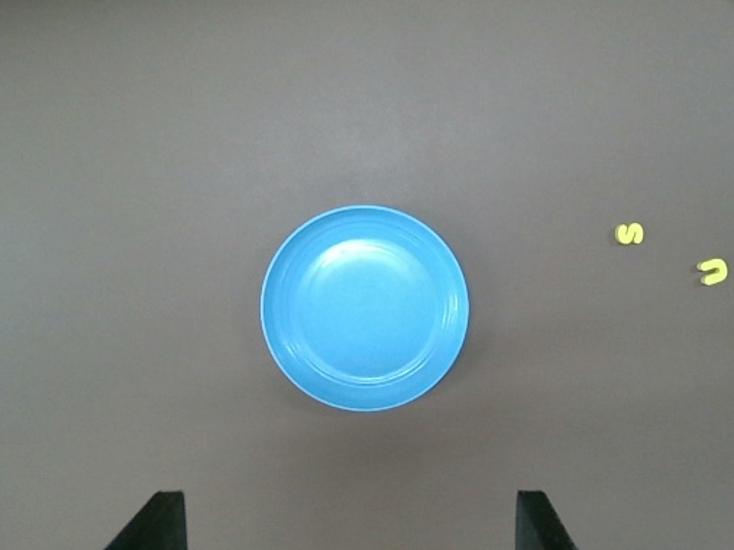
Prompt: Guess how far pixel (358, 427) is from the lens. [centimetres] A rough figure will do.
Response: That's 56cm.

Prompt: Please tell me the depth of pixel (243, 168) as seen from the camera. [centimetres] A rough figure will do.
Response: Approximately 55cm.

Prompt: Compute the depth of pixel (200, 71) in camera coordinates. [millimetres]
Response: It's roughly 550mm from the lens.

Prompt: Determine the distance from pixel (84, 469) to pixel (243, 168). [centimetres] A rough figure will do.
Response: Approximately 35cm.

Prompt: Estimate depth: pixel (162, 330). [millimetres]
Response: 568mm or so.

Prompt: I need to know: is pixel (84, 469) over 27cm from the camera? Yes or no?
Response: yes

